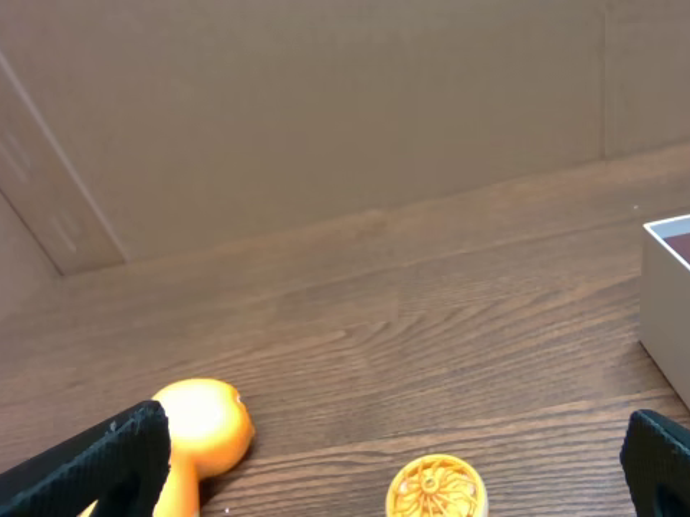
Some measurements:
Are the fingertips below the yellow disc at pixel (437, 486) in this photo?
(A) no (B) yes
(A) no
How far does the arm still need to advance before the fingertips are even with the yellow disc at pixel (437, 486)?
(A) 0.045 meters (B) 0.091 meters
(B) 0.091 meters
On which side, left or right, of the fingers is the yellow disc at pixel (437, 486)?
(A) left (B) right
(B) right
